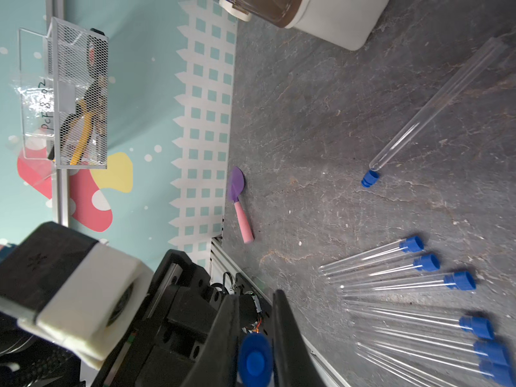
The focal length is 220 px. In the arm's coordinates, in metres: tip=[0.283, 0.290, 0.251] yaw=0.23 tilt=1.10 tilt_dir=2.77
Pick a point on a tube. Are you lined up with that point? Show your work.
Tube: at (392, 251)
Where the gripper would land, going straight down: (454, 251)
Gap right in the picture ≈ -0.060 m
Gap up in the picture ≈ -0.010 m
Picture right, in the arm's axes = (cos(yaw), sin(yaw)) = (cos(0.23), sin(0.23)) = (0.974, 0.228)
Picture up, in the arm's axes = (-sin(yaw), cos(yaw)) = (-0.228, 0.974)
Move = gap right · picture right + gap up · picture up = -0.060 · (0.974, 0.228) + (-0.010) · (-0.228, 0.974) = (-0.056, -0.023) m
Target = tip + move = (0.283, 0.290) + (-0.056, -0.023) = (0.227, 0.267) m
Distance to move = √((-0.056)² + (-0.023)²) = 0.061 m
Lined up (within 0.02 m)? 0.061 ≥ 0.02, so no
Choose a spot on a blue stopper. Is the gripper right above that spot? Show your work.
Blue stopper: at (478, 325)
Where the gripper would land, going straight down: (454, 251)
Gap right in the picture ≈ 0.016 m
Gap up in the picture ≈ -0.057 m
Picture right, in the arm's axes = (cos(yaw), sin(yaw)) = (cos(0.23), sin(0.23)) = (0.974, 0.228)
Picture up, in the arm's axes = (-sin(yaw), cos(yaw)) = (-0.228, 0.974)
Move = gap right · picture right + gap up · picture up = 0.016 · (0.974, 0.228) + (-0.057) · (-0.228, 0.974) = (0.029, -0.052) m
Target = tip + move = (0.283, 0.290) + (0.029, -0.052) = (0.312, 0.238) m
Distance to move = √(0.029² + (-0.052)²) = 0.060 m
Lined up (within 0.02 m)? 0.060 ≥ 0.02, so no
